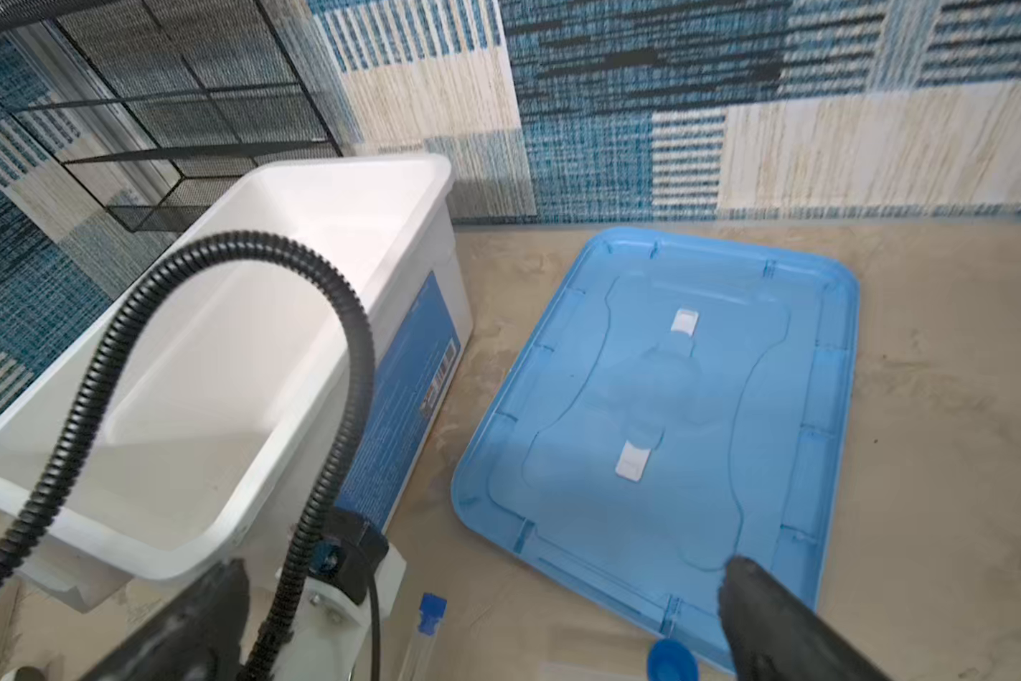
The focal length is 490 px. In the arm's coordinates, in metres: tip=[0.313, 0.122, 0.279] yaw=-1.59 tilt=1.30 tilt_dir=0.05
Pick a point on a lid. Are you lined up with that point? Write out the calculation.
Lid: at (662, 377)
Where the gripper would land, going straight down: below the image
Gap right in the image ≈ 0.098 m
Gap up in the image ≈ 0.233 m
Image right, in the arm's axes = (cos(yaw), sin(yaw)) = (cos(-1.59), sin(-1.59)) = (-0.019, -1.000)
Image up, in the arm's axes = (-sin(yaw), cos(yaw)) = (1.000, -0.019)
Move = gap right · image right + gap up · image up = 0.098 · (-0.019, -1.000) + 0.233 · (1.000, -0.019) = (0.231, -0.102) m
Target = tip + move = (0.313, 0.122) + (0.231, -0.102) = (0.544, 0.020) m
Length of the move = √(0.231² + (-0.102)²) = 0.253 m
Lined up (within 0.02 m)? 0.253 ≥ 0.02, so no
